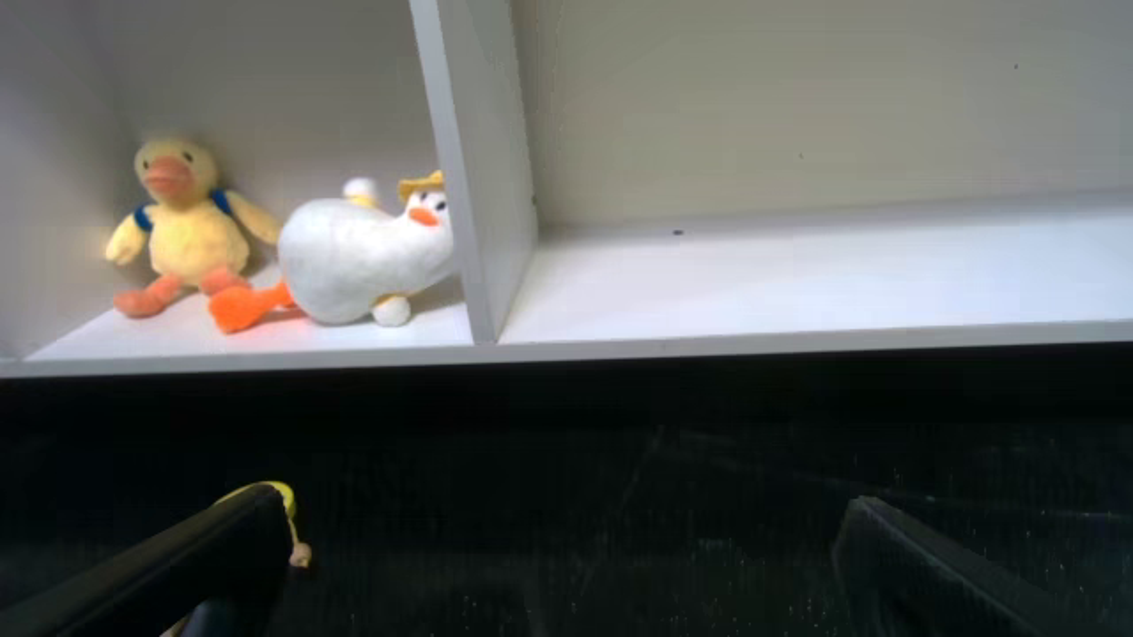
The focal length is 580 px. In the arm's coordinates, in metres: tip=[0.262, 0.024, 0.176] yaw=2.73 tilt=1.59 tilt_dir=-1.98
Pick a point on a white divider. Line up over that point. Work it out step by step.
White divider: at (473, 168)
Going straight down, the gripper lands: below the image
Error right in the image ≈ -0.051 m
Error up in the image ≈ 0.232 m
Image right, in the arm's axes = (cos(yaw), sin(yaw)) = (cos(2.73), sin(2.73)) = (-0.916, 0.400)
Image up, in the arm's axes = (-sin(yaw), cos(yaw)) = (-0.400, -0.916)
Move = error right · image right + error up · image up = -0.051 · (-0.916, 0.400) + 0.232 · (-0.400, -0.916) = (-0.046, -0.233) m
New position = tip + move = (0.262, 0.024) + (-0.046, -0.233) = (0.216, -0.209) m
Length of the move = √((-0.046)² + (-0.233)²) = 0.237 m
Lined up already (within 0.02 m)? 0.237 ≥ 0.02, so no
